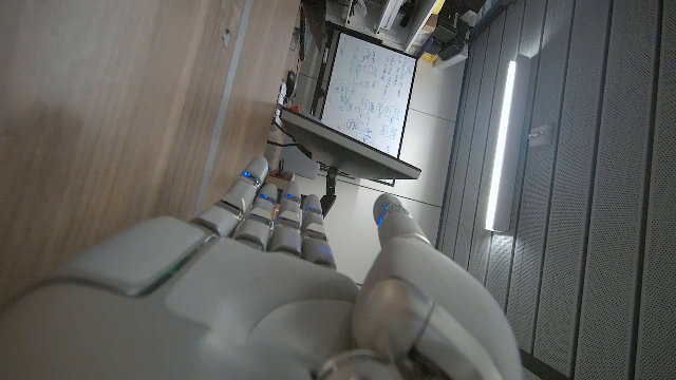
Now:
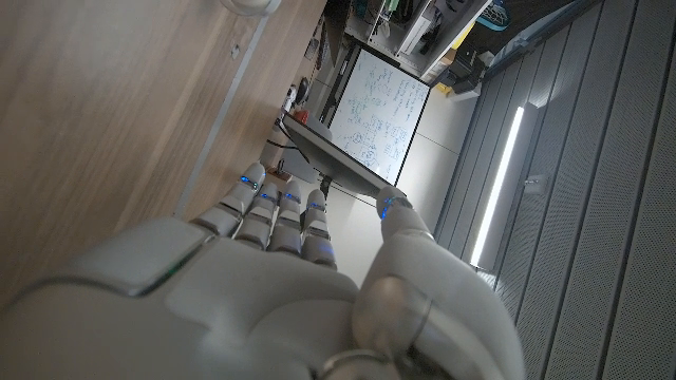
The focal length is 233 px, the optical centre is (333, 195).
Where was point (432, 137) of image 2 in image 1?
[426, 110]
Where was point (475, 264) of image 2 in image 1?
[490, 227]
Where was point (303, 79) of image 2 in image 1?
[290, 73]
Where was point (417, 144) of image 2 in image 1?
[412, 119]
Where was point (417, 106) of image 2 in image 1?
[406, 80]
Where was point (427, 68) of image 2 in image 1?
[410, 39]
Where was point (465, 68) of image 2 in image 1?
[449, 32]
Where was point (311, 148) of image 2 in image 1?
[312, 139]
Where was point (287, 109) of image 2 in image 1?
[282, 104]
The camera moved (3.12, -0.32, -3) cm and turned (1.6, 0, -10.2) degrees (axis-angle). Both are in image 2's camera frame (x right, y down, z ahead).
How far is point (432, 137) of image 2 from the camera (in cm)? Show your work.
Same point in image 1: (426, 110)
Lens distortion: small
Corrected for the turn = (426, 110) rotated by (-1.6, 0, 10.2) degrees = (438, 135)
Shift in x = 438 - 432 = 6 px, too small to triangulate
Estimated depth ~ 228.1 cm
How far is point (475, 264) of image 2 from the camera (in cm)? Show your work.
Same point in image 1: (490, 227)
Lens distortion: small
Corrected for the turn = (490, 227) rotated by (-1.6, 0, 10.2) degrees = (482, 261)
Shift in x = 482 - 475 = 7 px, too small to triangulate
Estimated depth ~ 156.3 cm
